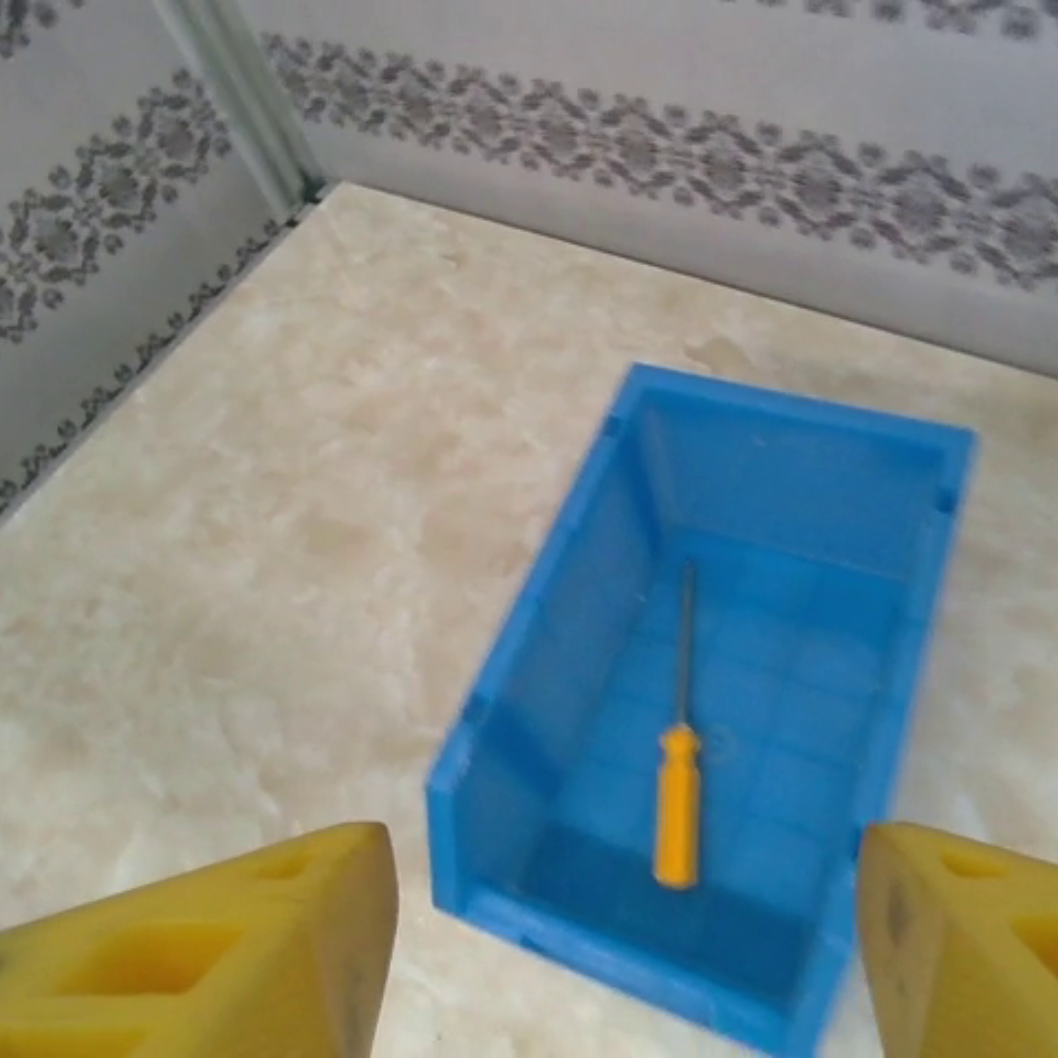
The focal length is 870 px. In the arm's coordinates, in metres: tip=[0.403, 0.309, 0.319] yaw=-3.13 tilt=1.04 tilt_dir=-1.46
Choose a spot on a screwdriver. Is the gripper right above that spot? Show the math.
Screwdriver: pixel (677, 792)
Going straight down, the gripper lands at: (741, 1033)
Error right in the image: about -0.022 m
Error up in the image: about 0.097 m
Image right, in the arm's axes = (cos(yaw), sin(yaw)) = (cos(-3.13), sin(-3.13)) = (-1.000, -0.012)
Image up, in the arm's axes = (-sin(yaw), cos(yaw)) = (0.012, -1.000)
Move = error right * image right + error up * image up = -0.022 * (-1.000, -0.012) + 0.097 * (0.012, -1.000) = (0.023, -0.097) m
New position = tip + move = (0.403, 0.309) + (0.023, -0.097) = (0.426, 0.212) m
Length of the move = sqrt(0.023^2 + (-0.097)^2) = 0.100 m
Lined up (within 0.02 m)? 0.100 >= 0.02, so no
